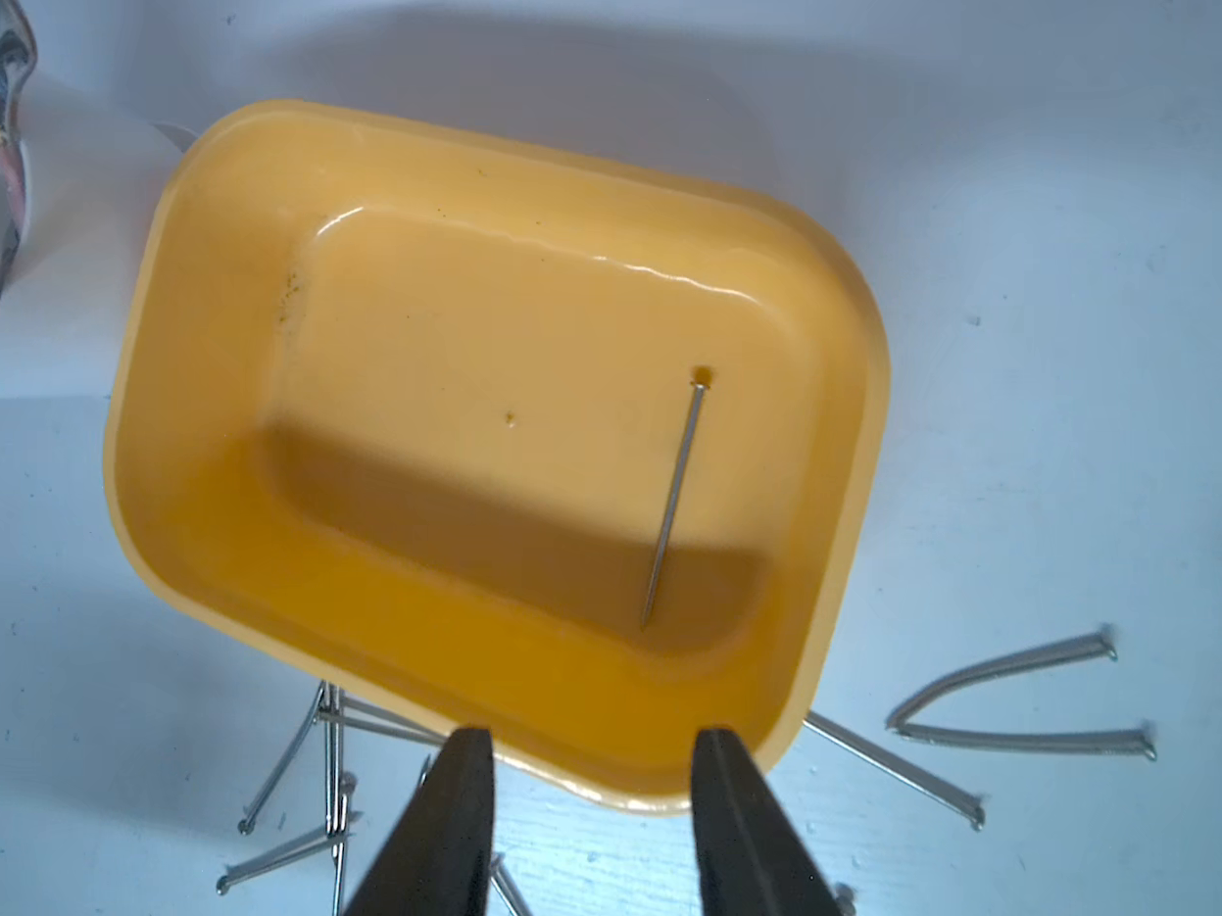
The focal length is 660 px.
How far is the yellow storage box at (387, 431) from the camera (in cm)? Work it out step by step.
True span ~ 23.8 cm
Edge pixels: (120, 370), (859, 540)
Span in the image = sqrt((859 - 120)**2 + (540 - 370)**2) = 758 px
Depth = focal length * true span / span in the image = 660 * 23.8 / 758 = 20.7 cm
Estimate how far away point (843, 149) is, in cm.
23.7
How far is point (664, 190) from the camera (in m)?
0.18
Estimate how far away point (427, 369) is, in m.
0.27
